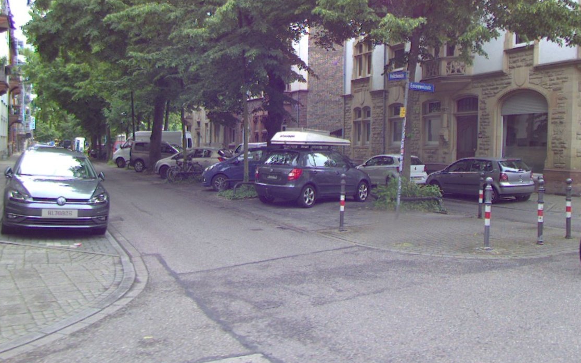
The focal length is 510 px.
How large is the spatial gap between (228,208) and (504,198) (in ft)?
31.7

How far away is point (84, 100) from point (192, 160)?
29397 mm

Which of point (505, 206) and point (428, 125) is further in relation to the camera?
point (428, 125)

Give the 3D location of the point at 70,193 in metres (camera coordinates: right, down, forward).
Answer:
(-3.68, 0.19, 8.37)

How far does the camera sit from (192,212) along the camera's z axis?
11.5 metres

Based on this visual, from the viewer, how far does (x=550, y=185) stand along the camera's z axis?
19276 mm

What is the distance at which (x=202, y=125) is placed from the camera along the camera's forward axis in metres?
56.6

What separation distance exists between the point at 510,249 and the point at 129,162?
28138 mm

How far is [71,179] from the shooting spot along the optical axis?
8.39 metres

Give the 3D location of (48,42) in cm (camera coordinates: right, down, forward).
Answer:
(-1224, -672, 2475)

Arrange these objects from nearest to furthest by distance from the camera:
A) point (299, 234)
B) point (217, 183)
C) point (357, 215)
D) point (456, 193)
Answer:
point (299, 234) < point (357, 215) < point (217, 183) < point (456, 193)

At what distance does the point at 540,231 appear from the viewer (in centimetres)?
932

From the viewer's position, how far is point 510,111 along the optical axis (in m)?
22.2

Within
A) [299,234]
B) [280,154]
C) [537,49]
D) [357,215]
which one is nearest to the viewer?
[299,234]

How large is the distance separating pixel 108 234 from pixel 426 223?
578 cm

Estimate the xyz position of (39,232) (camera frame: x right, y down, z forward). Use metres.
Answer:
(-4.20, 0.82, 8.36)

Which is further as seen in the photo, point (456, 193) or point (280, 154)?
point (456, 193)

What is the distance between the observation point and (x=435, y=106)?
81.1 ft

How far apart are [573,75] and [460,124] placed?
5838 mm

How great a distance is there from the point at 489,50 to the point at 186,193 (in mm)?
14105

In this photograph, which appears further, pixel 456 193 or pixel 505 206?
pixel 456 193

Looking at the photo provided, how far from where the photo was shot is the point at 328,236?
856cm

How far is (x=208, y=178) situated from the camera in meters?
17.4
